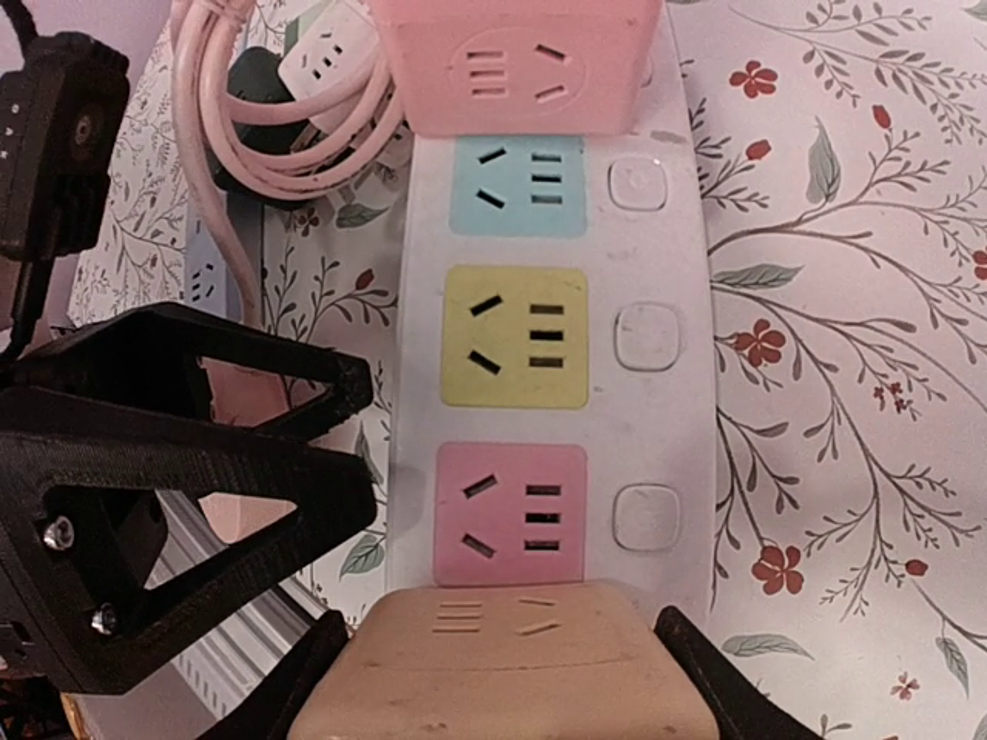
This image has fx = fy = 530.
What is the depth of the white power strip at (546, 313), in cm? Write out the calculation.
Actual size ~ 7.4 cm
Opposite edges: (403, 306), (711, 321)
Size in the image = sqrt((711 - 403)**2 + (321 - 306)**2) = 308 px
Distance from the camera = focal length * actual size / size in the image = 530 * 7.4 / 308 = 12.7 cm
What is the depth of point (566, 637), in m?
0.077
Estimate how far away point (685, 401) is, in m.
0.116
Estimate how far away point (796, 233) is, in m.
0.148
